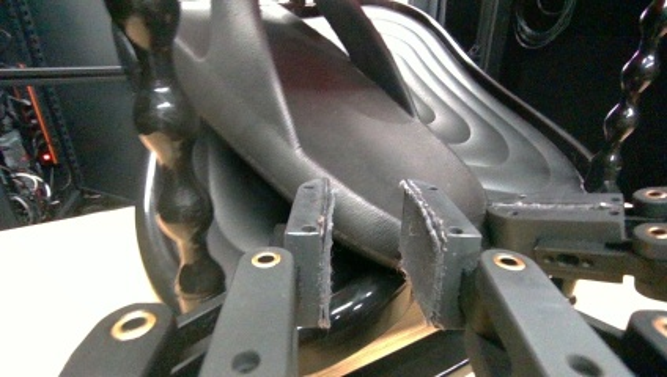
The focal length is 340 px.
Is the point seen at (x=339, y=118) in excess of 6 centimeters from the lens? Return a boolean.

True

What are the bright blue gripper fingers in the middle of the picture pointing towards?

The gripper fingers are dark grey, not bright blue, and they point towards a smooth black object.

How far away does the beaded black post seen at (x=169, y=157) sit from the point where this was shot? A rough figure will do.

Its depth is about 9 centimeters.

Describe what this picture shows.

A robot gripper with dark grey jaws is open in front of a smooth black object with straps, with glossy knobbly black posts on either side and cables in the background.

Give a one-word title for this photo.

Gripper

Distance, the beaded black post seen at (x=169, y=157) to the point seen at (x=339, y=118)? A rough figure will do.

Somewhere around 9 centimeters.

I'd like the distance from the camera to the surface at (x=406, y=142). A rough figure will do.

It's roughly 17 centimeters from the lens.

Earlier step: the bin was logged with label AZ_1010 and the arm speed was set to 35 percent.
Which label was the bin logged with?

The bin was logged with label AZ_1010.

